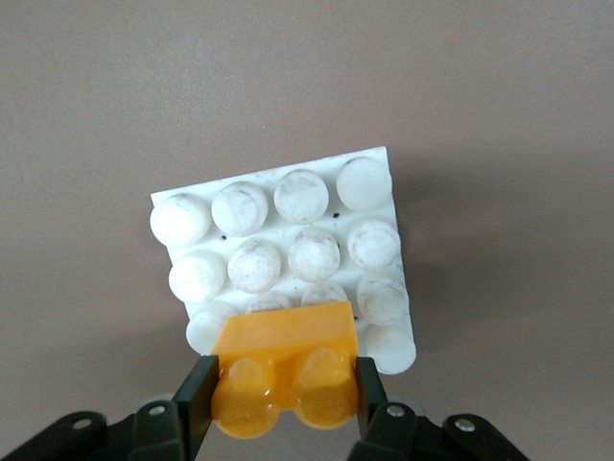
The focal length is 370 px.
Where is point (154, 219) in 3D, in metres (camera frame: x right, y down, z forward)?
(-0.079, -0.008, 0.189)

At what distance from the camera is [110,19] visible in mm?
184

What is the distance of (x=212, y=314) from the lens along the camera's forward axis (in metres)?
0.206

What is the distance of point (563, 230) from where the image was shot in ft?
0.700

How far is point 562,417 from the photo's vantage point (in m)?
0.246

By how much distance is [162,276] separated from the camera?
0.219m

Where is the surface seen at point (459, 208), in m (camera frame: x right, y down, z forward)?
(0.084, -0.015, 0.210)

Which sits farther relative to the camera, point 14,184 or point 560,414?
point 560,414

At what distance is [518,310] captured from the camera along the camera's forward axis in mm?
226

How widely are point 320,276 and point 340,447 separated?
0.445 feet

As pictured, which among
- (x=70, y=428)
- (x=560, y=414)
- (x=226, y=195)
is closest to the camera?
(x=70, y=428)

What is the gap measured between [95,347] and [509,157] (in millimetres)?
270

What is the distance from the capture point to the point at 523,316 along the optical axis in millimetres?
227

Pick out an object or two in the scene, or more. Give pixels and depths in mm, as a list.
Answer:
- yellow block (285, 375): 153 mm

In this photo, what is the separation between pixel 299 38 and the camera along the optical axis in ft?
0.615

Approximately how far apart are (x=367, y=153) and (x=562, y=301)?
151 mm

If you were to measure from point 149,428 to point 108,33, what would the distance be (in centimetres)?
18.5

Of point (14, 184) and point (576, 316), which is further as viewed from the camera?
point (576, 316)
